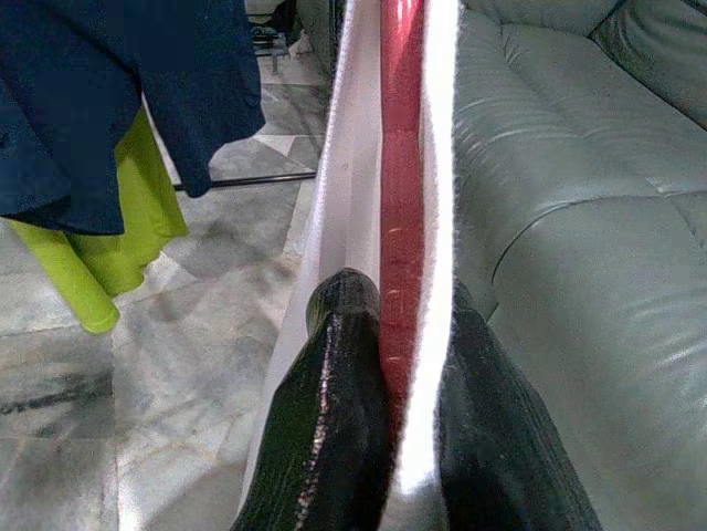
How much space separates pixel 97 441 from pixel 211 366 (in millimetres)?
215

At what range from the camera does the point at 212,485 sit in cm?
72.4

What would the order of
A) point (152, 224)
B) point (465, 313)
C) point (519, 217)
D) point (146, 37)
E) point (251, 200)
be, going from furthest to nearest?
point (251, 200)
point (152, 224)
point (519, 217)
point (146, 37)
point (465, 313)

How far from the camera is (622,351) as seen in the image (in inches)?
20.48

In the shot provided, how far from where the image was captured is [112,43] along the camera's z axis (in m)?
0.43

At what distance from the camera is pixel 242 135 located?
27.39 inches

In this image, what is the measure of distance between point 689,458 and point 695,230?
12.77 inches

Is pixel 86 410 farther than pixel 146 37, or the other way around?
pixel 86 410

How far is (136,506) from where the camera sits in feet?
2.28

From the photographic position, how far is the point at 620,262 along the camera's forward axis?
0.56m

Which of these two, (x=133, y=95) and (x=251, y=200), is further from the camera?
(x=251, y=200)

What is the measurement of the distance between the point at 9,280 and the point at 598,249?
43.28 inches

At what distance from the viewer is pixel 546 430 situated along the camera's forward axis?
0.06 metres

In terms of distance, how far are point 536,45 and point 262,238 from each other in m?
0.74

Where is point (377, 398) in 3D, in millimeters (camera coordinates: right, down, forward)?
(3, 19, 62)

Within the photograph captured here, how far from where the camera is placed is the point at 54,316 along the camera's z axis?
0.88m

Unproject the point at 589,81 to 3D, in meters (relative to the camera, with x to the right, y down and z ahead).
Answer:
(0.478, -0.362, 0.902)

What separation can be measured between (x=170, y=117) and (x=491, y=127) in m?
0.49

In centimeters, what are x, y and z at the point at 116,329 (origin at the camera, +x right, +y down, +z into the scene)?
(-46.8, 13.6, 87.5)

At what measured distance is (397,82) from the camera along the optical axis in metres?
0.07

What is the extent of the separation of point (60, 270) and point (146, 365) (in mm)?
314

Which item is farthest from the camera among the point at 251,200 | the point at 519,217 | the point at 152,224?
the point at 251,200

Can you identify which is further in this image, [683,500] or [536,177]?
[536,177]
